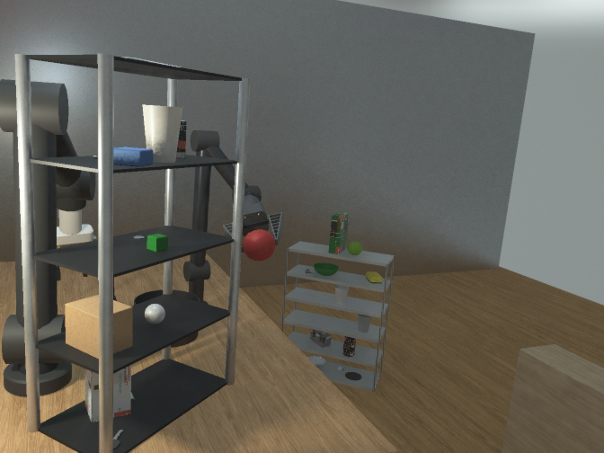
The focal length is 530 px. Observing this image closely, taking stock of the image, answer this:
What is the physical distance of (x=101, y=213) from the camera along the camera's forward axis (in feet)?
2.467

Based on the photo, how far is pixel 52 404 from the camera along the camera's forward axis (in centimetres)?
101.0

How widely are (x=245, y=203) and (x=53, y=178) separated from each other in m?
0.471

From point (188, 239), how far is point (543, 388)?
1.622 meters

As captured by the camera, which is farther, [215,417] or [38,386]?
[215,417]

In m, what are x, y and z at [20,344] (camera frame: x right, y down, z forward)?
(-0.560, 0.235, 1.013)

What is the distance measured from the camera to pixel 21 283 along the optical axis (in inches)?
39.85

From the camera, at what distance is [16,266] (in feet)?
3.327

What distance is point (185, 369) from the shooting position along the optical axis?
1184 millimetres

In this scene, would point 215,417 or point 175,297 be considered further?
point 175,297

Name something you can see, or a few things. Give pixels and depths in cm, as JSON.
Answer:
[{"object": "ball", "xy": [155, 314], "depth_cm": 100.2}, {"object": "cup", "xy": [162, 131], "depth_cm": 89.9}, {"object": "block", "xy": [157, 243], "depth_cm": 93.6}]

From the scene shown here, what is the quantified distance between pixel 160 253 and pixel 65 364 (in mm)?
388

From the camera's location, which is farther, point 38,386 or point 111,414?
point 38,386

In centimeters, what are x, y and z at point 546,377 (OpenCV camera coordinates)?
(91.3, 56.8, 203.2)

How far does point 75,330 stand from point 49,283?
0.658ft

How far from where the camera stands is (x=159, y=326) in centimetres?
101.2

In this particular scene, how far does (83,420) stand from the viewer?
3.147 feet

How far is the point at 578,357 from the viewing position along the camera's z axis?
2.108 meters
